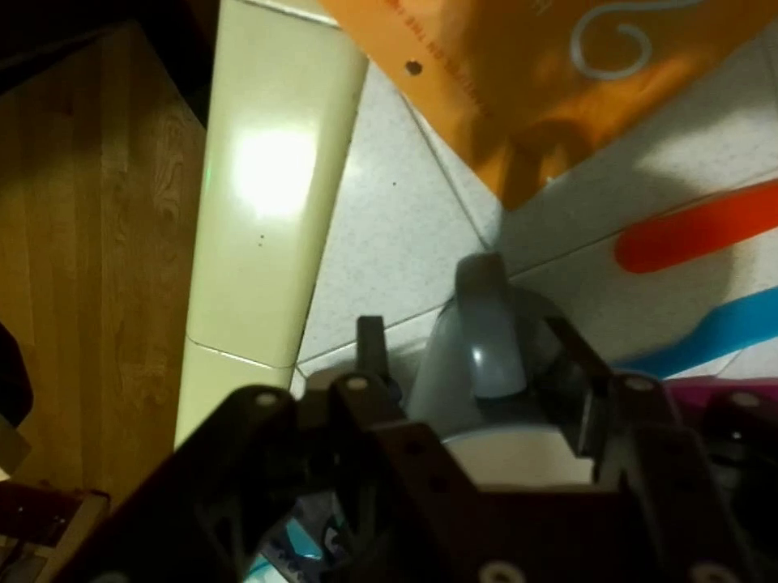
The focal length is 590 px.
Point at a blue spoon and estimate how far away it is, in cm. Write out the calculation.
Pixel: (768, 320)
Opposite edges: (734, 300), (749, 347)
Size in the image = sqrt((749 - 734)^2 + (347 - 300)^2) = 49 px
Actual size ≈ 2.1 cm
Depth = focal length * actual size / size in the image = 590 * 2.1 / 49 = 25.3 cm
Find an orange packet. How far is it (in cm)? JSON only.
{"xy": [557, 90], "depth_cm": 20.0}
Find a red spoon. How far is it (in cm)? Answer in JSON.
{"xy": [736, 219], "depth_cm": 22.1}
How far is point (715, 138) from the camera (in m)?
0.210
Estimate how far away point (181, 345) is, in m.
1.533
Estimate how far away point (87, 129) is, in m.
1.226
